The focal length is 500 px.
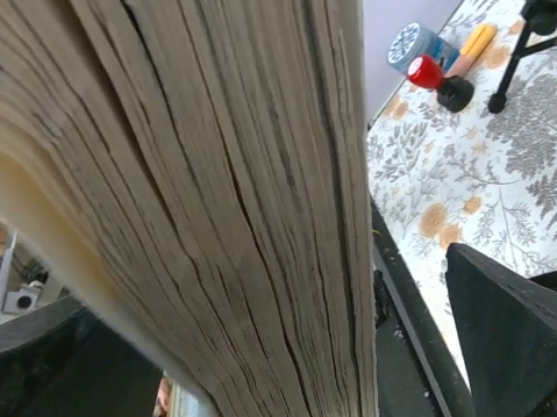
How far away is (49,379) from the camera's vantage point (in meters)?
0.08

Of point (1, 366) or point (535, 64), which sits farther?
point (535, 64)

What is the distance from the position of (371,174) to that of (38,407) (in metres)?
0.65

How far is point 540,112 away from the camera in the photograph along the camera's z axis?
45.9cm

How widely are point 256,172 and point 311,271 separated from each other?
0.02 m

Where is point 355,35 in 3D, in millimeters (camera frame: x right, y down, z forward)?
(10, -22, 63)

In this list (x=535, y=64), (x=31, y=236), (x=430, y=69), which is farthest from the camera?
(x=430, y=69)

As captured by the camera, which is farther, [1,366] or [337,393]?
[337,393]

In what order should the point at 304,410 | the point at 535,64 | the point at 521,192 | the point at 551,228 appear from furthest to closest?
the point at 535,64
the point at 521,192
the point at 551,228
the point at 304,410

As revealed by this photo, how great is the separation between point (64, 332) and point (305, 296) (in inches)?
1.55

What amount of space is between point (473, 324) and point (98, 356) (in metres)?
0.08

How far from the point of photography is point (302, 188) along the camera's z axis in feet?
0.24

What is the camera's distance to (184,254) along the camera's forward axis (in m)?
0.07

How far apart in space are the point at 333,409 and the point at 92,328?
0.06 m

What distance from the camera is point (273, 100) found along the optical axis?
2.50 inches

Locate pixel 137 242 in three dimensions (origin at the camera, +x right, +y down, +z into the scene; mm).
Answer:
(-19, 4, 70)

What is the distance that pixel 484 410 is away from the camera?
109 mm

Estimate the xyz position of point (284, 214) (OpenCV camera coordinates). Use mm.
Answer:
(1, 1, 75)

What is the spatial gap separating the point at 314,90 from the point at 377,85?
2.593 ft

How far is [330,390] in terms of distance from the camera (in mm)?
107

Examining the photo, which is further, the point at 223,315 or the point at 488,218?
the point at 488,218

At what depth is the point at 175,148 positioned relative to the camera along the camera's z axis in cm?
6.3

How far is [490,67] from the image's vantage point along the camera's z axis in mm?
552
